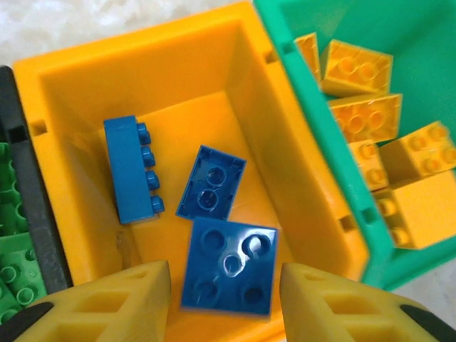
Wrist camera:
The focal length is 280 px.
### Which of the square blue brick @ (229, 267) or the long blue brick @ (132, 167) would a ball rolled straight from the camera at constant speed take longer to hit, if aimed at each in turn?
the long blue brick

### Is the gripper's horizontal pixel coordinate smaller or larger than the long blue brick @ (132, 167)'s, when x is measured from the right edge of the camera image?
smaller

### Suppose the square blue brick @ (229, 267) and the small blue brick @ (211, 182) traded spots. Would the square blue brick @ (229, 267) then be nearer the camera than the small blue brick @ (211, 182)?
no

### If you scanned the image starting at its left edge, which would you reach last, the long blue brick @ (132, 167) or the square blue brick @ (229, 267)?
the square blue brick

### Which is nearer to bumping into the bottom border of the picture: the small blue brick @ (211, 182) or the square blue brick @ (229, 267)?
the square blue brick

